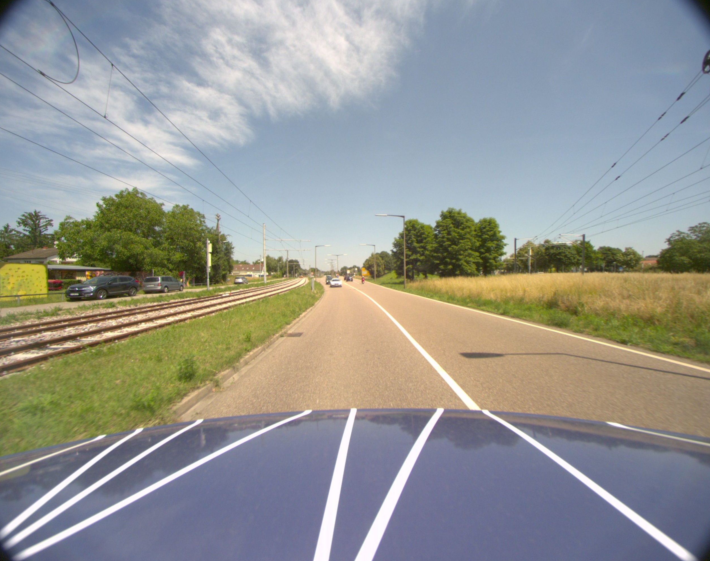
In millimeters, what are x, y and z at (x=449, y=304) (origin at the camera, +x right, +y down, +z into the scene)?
(5393, 1392, 14570)

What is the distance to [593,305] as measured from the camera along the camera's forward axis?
8.07 metres

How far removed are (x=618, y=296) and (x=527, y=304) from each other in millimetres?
2730

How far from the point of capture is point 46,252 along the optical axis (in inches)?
2631

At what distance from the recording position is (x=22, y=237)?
75041 mm

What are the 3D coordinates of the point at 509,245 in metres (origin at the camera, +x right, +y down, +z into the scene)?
(22.82, -5.16, 37.95)

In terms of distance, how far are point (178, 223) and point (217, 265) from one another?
8531 millimetres

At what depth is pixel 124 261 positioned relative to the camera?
1456 inches

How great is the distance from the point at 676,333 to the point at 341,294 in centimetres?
2213

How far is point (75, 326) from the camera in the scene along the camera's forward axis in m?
9.50

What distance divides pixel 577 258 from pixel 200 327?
8984cm

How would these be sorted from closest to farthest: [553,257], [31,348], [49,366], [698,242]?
[49,366]
[31,348]
[698,242]
[553,257]

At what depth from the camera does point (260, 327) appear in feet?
24.9

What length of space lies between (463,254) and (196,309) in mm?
32134

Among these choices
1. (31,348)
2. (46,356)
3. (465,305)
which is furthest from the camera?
(465,305)

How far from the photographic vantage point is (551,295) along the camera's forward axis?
32.6 ft

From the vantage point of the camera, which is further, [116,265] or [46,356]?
[116,265]

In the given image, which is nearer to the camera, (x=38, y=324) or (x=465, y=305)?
(x=38, y=324)

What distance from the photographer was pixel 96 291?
17.3 m

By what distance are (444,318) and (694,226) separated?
82.3 m

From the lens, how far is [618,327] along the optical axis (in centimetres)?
692

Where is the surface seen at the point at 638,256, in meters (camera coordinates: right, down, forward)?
(47.32, -3.94, 42.85)

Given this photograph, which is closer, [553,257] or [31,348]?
[31,348]
